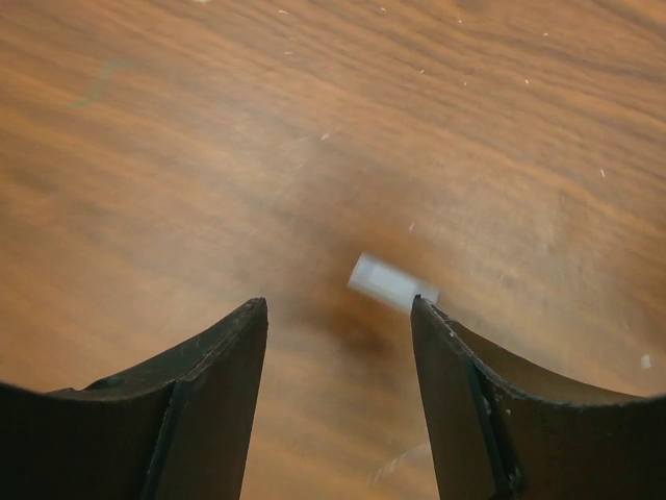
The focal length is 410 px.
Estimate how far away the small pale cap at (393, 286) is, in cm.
18.8
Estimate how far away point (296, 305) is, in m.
0.200
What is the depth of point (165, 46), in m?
0.195
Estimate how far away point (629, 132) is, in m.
0.179
